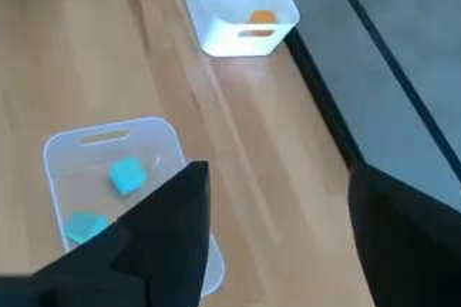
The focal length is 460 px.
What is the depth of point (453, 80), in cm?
231.4
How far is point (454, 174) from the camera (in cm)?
197.0
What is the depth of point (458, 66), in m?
2.394
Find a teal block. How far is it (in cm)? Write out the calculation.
Location: (87, 223)
Edges: (68, 235), (98, 214)
Apparent size = √((98 - 68)² + (235 - 214)²) = 37 px
Real size ≈ 3.8 cm
Depth = focal length · real size / apparent size = 460 · 3.8 / 37 = 47.2 cm
